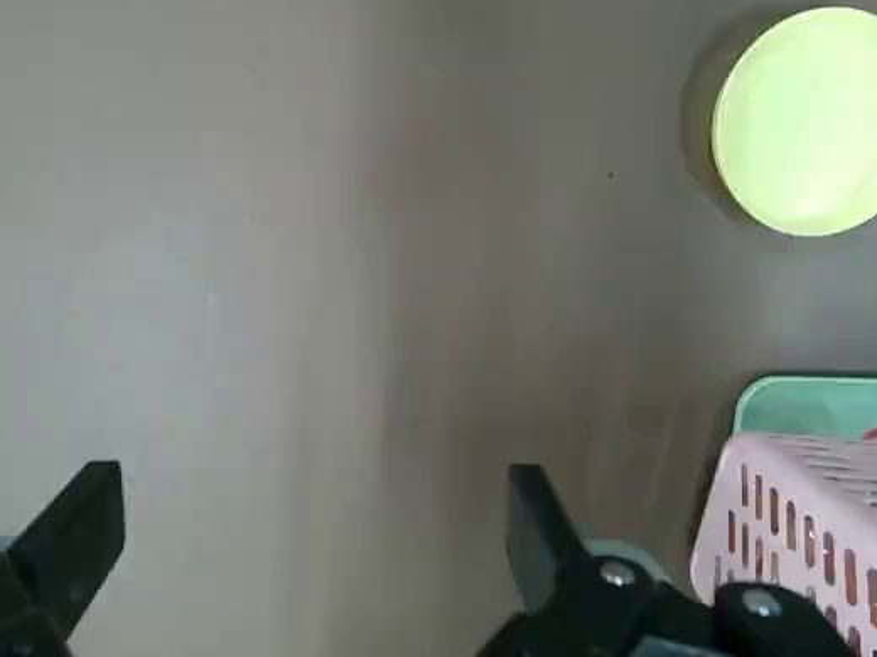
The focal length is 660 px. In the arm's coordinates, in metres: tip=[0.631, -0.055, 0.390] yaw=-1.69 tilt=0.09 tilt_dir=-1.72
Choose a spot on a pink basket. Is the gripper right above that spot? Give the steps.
Pink basket: pixel (798, 504)
Going straight down, the gripper lands at: (311, 262)
Offset right in the image ≈ 0.297 m
Offset up in the image ≈ -0.131 m
Image right, in the arm's axes = (cos(yaw), sin(yaw)) = (cos(-1.69), sin(-1.69)) = (-0.119, -0.993)
Image up, in the arm's axes = (-sin(yaw), cos(yaw)) = (0.993, -0.119)
Move = offset right × image right + offset up × image up = 0.297 × (-0.119, -0.993) + (-0.131) × (0.993, -0.119) = (-0.165, -0.279) m
New position = tip + move = (0.631, -0.055) + (-0.165, -0.279) = (0.466, -0.334) m
Length of the move = √((-0.165)² + (-0.279)²) = 0.324 m
Lined up (within 0.02 m)? 0.324 ≥ 0.02, so no
